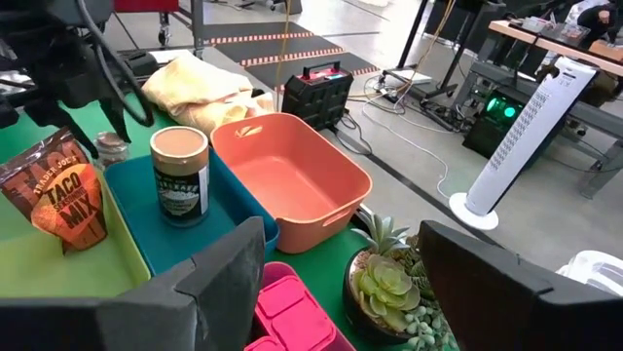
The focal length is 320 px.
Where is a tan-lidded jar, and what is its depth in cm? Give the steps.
Position in the image: (180, 174)
Edges: (155, 175), (208, 175)
Span in pixels = 208 - 155 = 53 px
Actual span ≈ 5.4 cm
Distance from the camera = focal length · actual span / span in pixels = 320 · 5.4 / 53 = 32.6 cm
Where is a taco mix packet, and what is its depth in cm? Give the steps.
Position in the image: (63, 199)
Edges: (29, 148), (89, 247)
Span in pixels = √((89 - 29)² + (247 - 148)²) = 116 px
Actual span ≈ 12.0 cm
Distance from the camera = focal length · actual span / span in pixels = 320 · 12.0 / 116 = 33.1 cm
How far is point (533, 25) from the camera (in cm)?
249.9
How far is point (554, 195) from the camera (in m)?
2.569
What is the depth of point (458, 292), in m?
0.083
